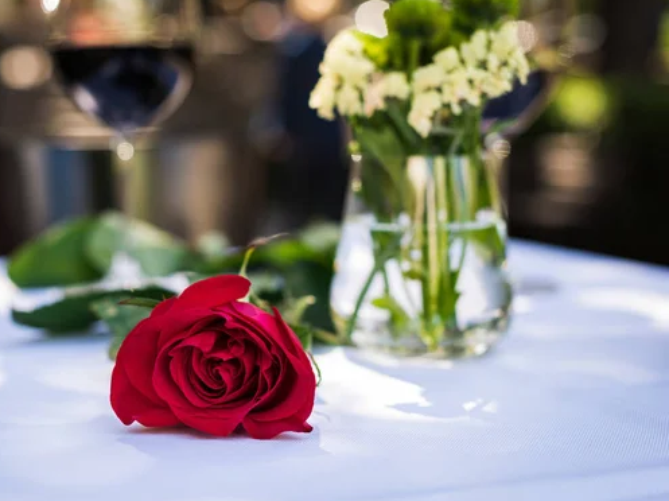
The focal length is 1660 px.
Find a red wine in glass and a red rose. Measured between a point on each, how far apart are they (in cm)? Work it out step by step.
Red wine in glass: at (127, 81), depth: about 93.4 cm
Red rose: at (213, 366), depth: about 66.2 cm
Offset in the image plane: about 15.2 cm
Depth offset = 93.4 - 66.2 = 27.2 cm
Total distance = sqrt(offset in the image plane^2 + depth offset^2) = sqrt(15.2^2 + 27.2^2) = 31.2 cm
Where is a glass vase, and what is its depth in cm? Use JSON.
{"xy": [423, 256], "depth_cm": 76.5}
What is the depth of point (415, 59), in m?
0.755
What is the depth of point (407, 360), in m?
0.775
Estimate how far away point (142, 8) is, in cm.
91.1
